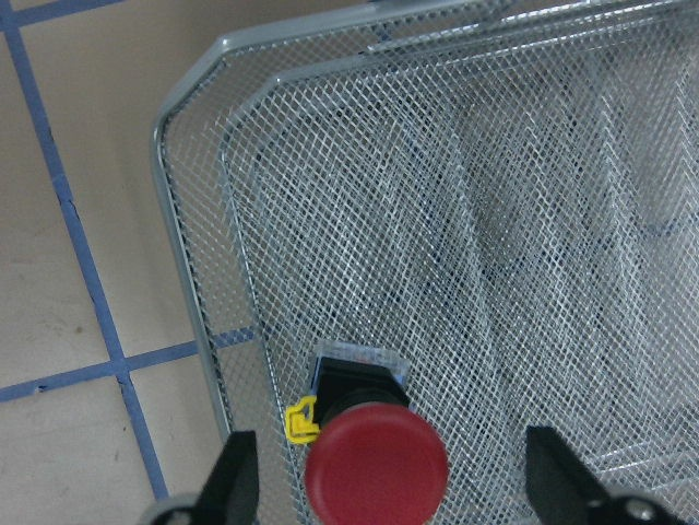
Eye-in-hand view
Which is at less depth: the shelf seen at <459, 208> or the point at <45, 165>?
The shelf seen at <459, 208>, I think.
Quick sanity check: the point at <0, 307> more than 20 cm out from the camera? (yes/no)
yes
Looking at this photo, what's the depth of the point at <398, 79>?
The camera is 27.4 cm from the point at <398, 79>.
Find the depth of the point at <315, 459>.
18.7 cm, roughly.
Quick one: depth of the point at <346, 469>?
Approximately 18.3 cm.
